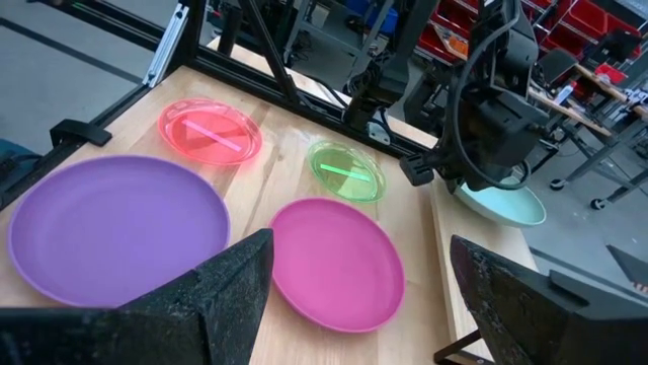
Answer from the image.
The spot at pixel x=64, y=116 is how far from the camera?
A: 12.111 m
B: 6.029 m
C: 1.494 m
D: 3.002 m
C
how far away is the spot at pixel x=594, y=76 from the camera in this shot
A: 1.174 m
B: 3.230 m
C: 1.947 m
B
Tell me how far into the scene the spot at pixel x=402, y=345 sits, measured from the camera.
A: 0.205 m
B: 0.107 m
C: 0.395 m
C
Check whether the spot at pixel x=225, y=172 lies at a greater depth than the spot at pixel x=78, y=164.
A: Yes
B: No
A
